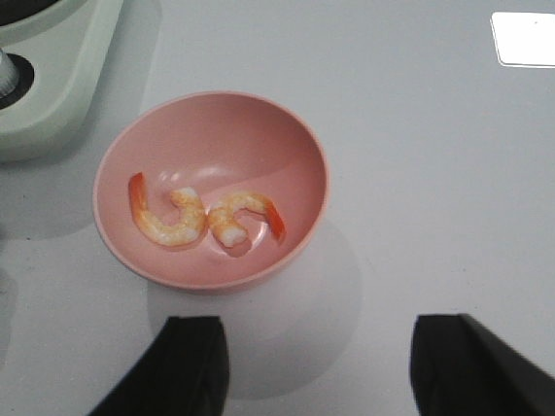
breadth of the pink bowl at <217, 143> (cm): 13
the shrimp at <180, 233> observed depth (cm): 31
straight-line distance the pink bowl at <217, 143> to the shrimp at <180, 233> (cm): 7
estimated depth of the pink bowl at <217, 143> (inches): 13
